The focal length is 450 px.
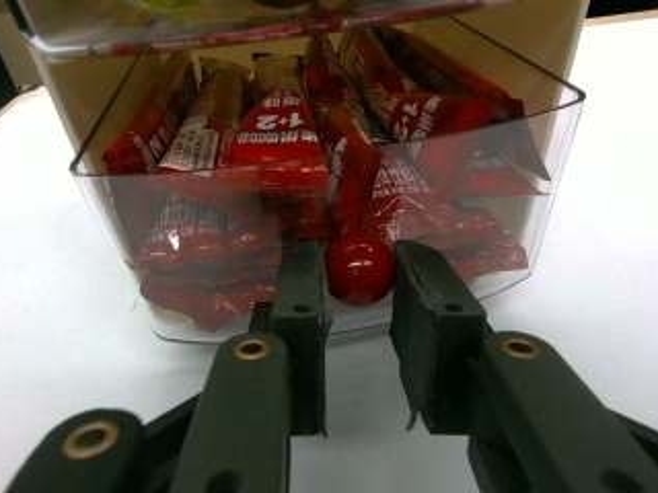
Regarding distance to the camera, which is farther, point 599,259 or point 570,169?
point 570,169

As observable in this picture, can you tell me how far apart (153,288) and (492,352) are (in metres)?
0.09

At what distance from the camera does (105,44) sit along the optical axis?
8.9 cm

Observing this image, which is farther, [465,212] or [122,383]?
[122,383]

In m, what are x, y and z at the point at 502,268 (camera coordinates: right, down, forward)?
(0.053, 0.007, 0.138)

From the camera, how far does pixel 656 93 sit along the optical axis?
291 millimetres

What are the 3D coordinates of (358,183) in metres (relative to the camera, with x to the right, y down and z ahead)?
(0.007, -0.015, 0.110)

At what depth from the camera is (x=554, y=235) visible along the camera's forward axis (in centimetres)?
19.2

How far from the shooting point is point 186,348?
0.528 feet

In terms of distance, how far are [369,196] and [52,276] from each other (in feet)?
0.55

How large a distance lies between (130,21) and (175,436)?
8.2 cm

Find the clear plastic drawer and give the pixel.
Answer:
(547, 185)

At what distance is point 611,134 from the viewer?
0.25m

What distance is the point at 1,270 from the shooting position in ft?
0.67

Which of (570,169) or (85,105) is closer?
(85,105)

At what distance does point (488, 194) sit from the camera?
0.400ft

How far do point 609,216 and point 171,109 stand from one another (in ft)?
0.61

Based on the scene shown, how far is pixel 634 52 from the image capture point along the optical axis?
1.147 ft
